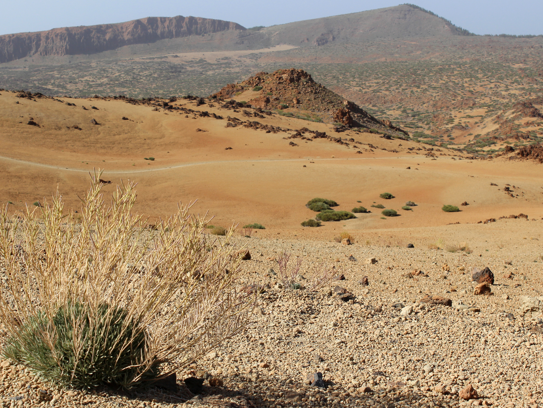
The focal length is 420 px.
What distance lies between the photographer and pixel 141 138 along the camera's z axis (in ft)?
118

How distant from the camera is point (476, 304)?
623cm

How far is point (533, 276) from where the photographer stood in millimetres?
8202

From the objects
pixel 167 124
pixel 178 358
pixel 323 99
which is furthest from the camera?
pixel 323 99

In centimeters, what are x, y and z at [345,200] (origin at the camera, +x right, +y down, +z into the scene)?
(411, -22, 2331)

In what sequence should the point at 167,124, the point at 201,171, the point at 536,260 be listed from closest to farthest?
the point at 536,260 < the point at 201,171 < the point at 167,124

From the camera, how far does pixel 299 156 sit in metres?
35.0

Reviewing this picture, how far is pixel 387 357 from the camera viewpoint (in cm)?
457

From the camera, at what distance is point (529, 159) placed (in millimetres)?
33243

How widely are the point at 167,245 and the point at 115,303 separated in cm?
55

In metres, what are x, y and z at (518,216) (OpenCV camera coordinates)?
(10.71, 0.55, 18.30)

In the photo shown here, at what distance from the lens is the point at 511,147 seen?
127 ft

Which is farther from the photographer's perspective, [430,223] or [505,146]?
[505,146]

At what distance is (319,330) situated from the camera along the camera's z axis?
5.16 meters

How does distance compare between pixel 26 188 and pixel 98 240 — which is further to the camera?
pixel 26 188

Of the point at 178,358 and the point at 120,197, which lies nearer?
the point at 120,197

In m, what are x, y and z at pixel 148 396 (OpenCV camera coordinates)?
(-0.94, 1.47, 3.19)

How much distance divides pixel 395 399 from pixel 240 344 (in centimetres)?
171

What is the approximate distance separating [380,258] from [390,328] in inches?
151

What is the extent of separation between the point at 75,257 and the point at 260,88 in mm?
56671

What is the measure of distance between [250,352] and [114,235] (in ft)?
7.15

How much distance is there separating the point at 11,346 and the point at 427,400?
3565 mm

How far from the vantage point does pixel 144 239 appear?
8824mm
